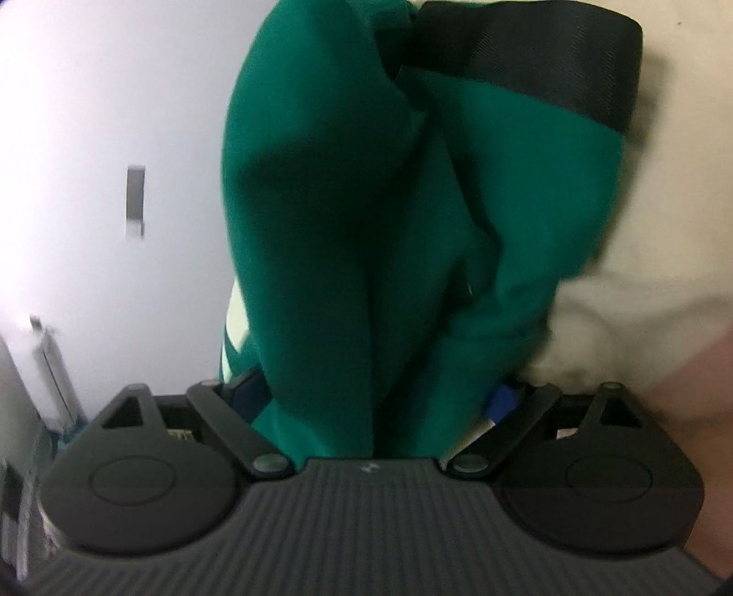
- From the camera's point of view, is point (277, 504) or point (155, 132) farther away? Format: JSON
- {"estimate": "point (155, 132)"}
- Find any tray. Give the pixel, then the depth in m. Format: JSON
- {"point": null, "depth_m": null}
